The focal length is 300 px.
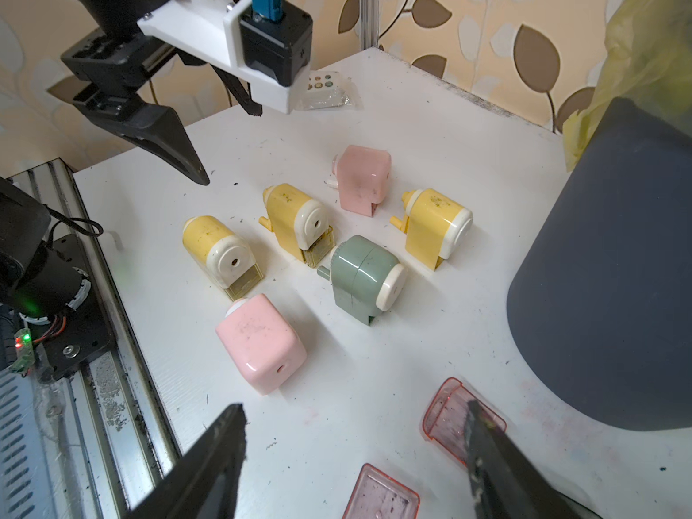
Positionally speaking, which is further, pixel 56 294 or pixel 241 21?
pixel 56 294

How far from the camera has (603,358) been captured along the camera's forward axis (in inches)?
8.84

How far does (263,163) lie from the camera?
0.531 m

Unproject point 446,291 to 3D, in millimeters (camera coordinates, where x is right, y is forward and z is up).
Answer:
(126, 365, -37)

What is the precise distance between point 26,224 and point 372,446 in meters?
0.393

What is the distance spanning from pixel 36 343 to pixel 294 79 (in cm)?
40.2

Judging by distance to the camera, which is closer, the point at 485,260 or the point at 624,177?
the point at 624,177

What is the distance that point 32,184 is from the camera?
0.516 metres

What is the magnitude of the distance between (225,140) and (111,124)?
38.3 cm

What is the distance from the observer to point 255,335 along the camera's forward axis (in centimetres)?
26.9

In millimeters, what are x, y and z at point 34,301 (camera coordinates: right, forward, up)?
(-336, 333, -43)

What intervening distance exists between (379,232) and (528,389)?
9.64 inches

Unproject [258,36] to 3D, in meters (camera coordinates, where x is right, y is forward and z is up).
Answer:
(-0.049, 0.167, 0.117)

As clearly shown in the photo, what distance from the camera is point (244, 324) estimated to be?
0.275m

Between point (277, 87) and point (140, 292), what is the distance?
1.109 feet

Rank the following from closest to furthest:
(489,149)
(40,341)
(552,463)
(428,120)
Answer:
(552,463) < (40,341) < (489,149) < (428,120)

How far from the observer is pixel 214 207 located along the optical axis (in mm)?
475

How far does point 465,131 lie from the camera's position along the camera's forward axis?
55.2 cm

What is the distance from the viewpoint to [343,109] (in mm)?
616

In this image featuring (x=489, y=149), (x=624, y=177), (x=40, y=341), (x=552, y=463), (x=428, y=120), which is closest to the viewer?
(x=624, y=177)

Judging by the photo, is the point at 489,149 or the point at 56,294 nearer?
the point at 56,294

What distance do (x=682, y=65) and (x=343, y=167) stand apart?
309 mm

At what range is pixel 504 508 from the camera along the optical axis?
64mm
